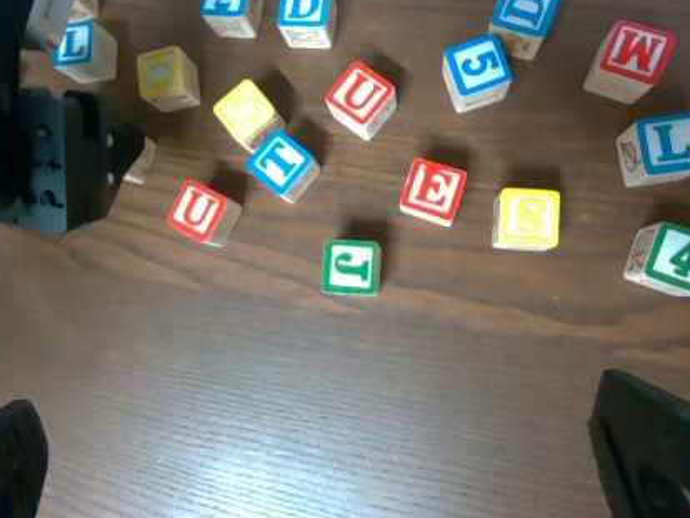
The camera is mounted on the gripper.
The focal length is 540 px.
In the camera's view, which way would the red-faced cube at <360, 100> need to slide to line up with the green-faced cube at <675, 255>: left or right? right
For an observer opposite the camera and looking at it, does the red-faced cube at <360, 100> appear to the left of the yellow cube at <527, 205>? no
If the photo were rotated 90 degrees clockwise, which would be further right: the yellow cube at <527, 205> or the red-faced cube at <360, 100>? the red-faced cube
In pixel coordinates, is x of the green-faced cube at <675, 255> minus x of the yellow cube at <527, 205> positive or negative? positive
